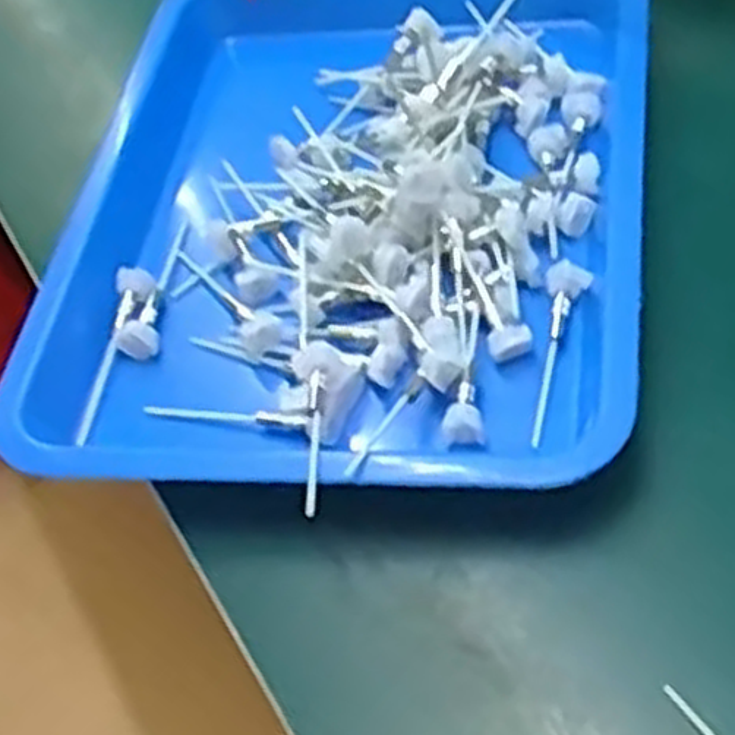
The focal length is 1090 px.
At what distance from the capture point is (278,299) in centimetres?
51.7

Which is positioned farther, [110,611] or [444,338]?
[110,611]

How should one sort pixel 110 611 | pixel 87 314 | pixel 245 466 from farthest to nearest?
1. pixel 110 611
2. pixel 87 314
3. pixel 245 466

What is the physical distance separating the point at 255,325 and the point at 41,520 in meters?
1.06

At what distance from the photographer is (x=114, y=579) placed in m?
1.44

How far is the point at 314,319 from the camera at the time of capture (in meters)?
0.49

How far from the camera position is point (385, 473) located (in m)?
0.41

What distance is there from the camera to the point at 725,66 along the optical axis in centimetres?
60.3

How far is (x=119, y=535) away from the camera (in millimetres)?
1439

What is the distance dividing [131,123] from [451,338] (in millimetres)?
221

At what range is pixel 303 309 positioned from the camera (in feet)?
1.60

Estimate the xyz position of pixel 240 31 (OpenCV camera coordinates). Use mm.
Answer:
(-71, -191, 647)

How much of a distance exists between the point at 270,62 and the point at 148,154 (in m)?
0.11

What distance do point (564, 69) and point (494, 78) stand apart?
0.119 ft

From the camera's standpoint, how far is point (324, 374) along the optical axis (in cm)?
45.1

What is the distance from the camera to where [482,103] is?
52.8cm

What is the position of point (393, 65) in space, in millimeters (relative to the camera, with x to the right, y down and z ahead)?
(14, -152, 561)

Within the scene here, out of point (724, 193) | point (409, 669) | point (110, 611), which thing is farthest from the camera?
point (110, 611)

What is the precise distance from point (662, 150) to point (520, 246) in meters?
0.15

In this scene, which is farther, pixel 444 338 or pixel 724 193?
pixel 724 193

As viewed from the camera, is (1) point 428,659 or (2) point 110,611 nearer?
(1) point 428,659

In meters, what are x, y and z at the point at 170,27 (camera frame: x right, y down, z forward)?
(-0.107, -0.186, 0.623)

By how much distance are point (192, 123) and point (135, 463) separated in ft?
0.77
